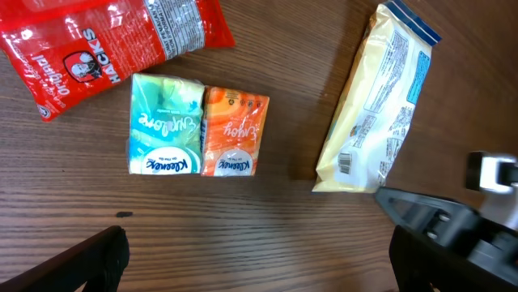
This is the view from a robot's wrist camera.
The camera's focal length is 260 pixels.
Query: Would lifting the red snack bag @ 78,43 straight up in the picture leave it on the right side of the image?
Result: no
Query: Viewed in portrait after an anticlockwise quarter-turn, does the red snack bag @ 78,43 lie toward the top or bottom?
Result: bottom
